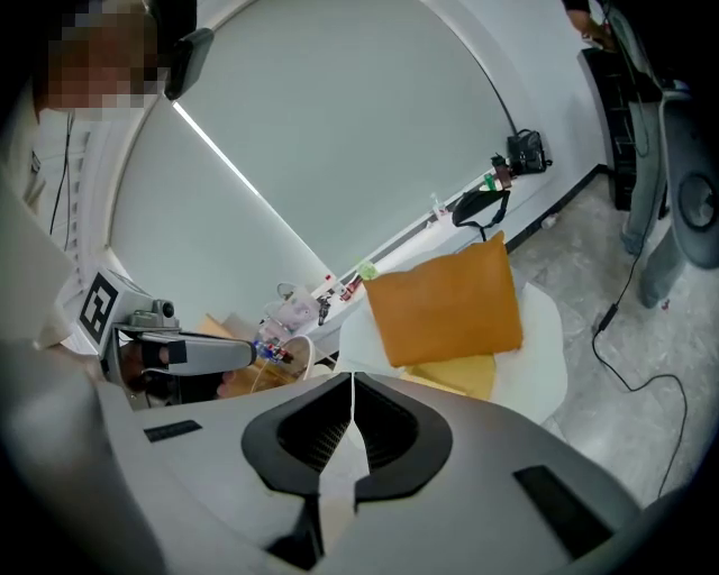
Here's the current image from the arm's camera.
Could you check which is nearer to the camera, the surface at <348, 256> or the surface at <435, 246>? The surface at <435, 246>.
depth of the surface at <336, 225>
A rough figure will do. 97 cm.
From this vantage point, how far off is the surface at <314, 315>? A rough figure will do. 118 cm.
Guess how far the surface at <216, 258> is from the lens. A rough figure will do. 104 cm.
